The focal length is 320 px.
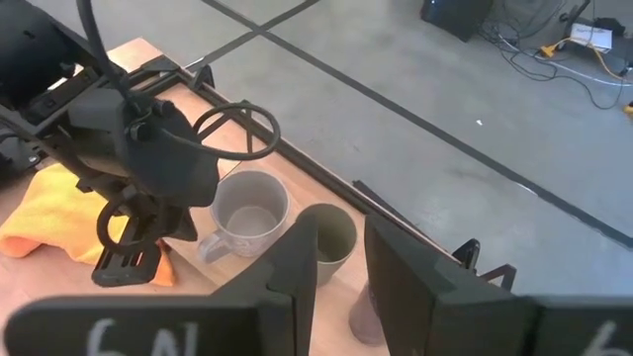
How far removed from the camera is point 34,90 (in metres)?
0.224

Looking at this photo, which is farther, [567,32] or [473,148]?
[567,32]

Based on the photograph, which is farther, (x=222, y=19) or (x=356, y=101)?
(x=222, y=19)

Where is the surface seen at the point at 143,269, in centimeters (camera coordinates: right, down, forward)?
(-15.5, 8.2, 28.8)

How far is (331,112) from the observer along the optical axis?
2037mm

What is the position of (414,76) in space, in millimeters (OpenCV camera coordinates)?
(737, -764, 2383)

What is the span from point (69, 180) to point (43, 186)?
3.6 cm

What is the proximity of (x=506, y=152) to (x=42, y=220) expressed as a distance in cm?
225.1

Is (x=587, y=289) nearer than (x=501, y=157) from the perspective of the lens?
Yes

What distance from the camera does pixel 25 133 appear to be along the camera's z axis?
8.74 inches

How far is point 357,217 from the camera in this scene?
1.896 feet

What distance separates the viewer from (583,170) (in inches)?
79.13

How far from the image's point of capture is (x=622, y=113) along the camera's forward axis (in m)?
2.421

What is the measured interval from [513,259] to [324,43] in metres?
1.950

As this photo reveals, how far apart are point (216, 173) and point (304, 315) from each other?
269 millimetres

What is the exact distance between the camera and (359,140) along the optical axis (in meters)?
1.916

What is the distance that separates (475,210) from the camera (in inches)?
67.59

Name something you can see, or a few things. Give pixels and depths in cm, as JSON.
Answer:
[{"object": "olive cup", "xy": [329, 235], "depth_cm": 40.5}, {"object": "purple cup", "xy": [365, 318], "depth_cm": 40.3}]
